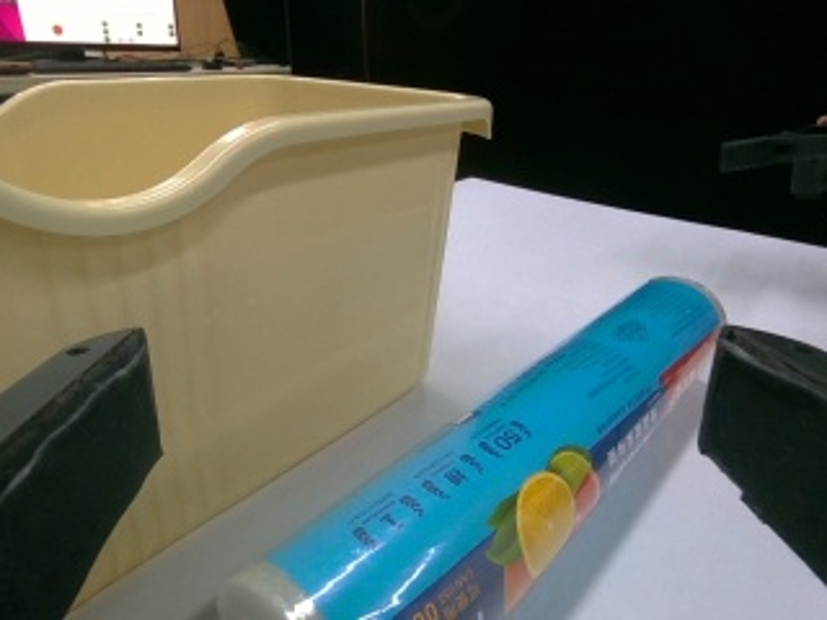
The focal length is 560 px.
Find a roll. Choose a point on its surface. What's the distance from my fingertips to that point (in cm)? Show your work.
Where the fingertips would meet: at (420, 347), depth ~ 11.4 cm
Roll: at (494, 484), depth ~ 18.0 cm
Forward = object depth - fingertip depth = 18.0 - 11.4 = 6.6 cm
Right of the fingertips ~ 3.0 cm
Down from the fingertips ~ 4.8 cm
Straight-line distance = sqrt(forward**2 + right**2 + down**2) = sqrt(6.6**2 + 3.0**2 + 4.8**2) = 8.7 cm
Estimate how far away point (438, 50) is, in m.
1.204
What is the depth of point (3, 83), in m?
1.186
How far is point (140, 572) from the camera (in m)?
0.206
